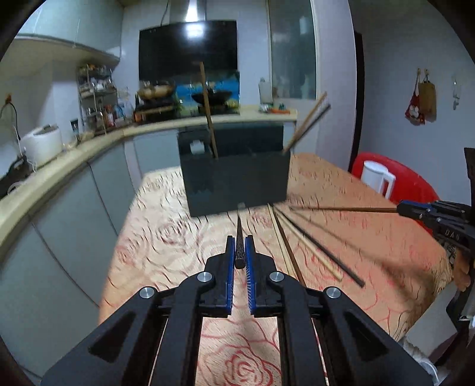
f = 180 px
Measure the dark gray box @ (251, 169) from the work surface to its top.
6.3 in

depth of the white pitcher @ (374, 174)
25.5 in

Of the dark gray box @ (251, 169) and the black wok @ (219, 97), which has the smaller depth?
The dark gray box

